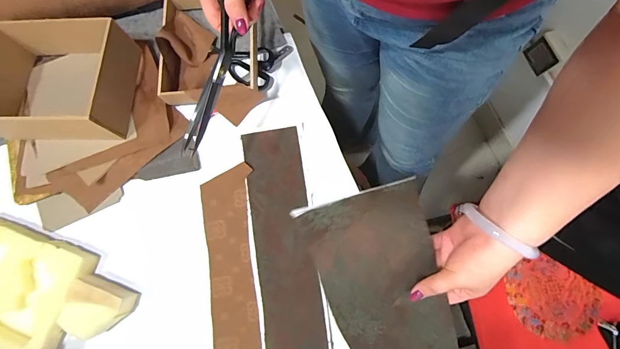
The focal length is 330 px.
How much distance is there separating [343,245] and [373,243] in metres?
0.04

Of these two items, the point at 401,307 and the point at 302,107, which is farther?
the point at 302,107

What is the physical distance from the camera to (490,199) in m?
0.38

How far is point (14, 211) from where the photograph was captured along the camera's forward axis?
0.57 metres

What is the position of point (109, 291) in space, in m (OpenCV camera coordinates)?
(-0.302, 0.175, 0.499)

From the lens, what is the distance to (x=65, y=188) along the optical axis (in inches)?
21.84

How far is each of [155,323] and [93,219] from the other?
28.2 centimetres

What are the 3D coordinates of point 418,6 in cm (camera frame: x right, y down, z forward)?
(12.0, -18.5, 35.9)

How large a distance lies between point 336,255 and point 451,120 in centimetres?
36.0

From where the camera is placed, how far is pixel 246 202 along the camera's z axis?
1.866 feet

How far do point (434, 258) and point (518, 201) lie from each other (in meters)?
0.12

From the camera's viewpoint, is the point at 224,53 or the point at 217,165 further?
the point at 217,165

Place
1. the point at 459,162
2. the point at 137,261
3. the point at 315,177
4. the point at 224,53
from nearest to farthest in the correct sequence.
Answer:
the point at 224,53 → the point at 315,177 → the point at 137,261 → the point at 459,162

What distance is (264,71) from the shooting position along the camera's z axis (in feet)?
1.99

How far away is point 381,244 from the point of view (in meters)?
0.41

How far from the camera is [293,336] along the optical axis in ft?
1.72

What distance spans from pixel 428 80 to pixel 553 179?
0.26m

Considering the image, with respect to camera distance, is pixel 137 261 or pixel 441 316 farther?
pixel 137 261

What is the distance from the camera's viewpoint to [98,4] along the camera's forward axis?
555 mm

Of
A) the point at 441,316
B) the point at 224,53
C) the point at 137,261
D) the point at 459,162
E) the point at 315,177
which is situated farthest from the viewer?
the point at 459,162

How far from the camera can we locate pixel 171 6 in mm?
599

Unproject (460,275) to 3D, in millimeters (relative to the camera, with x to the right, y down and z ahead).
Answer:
(169, 112, 381)

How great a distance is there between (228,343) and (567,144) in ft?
1.68
